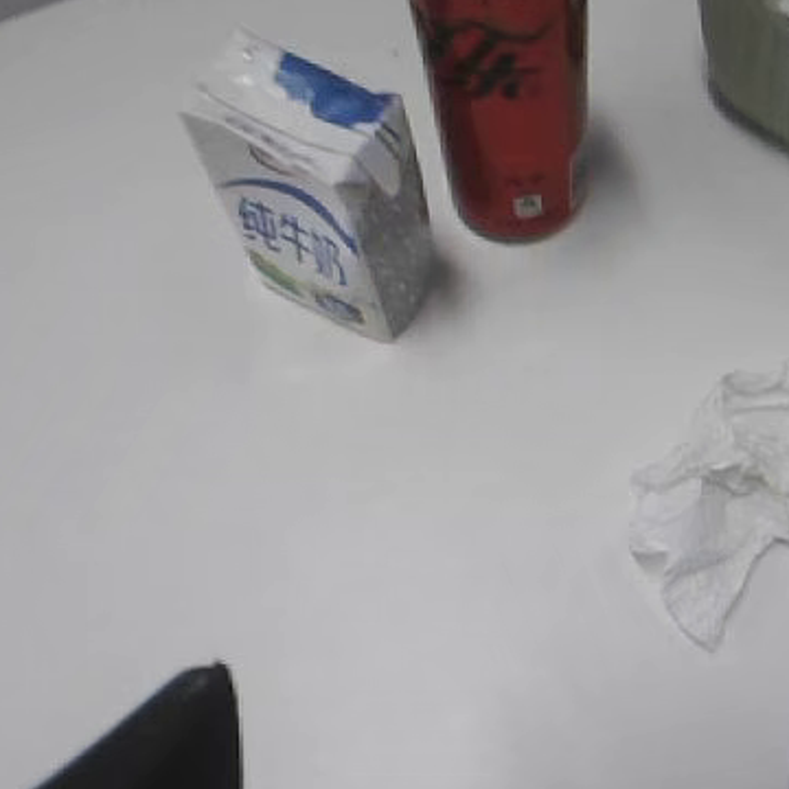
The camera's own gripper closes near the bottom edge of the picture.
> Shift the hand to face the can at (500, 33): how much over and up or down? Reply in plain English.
Before approaching the can at (500, 33), the arm must first move 0.2 cm left and 8.0 cm up.
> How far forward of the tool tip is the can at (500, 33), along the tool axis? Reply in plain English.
The approach-axis offset between the TCP and the can at (500, 33) is 24.8 cm.
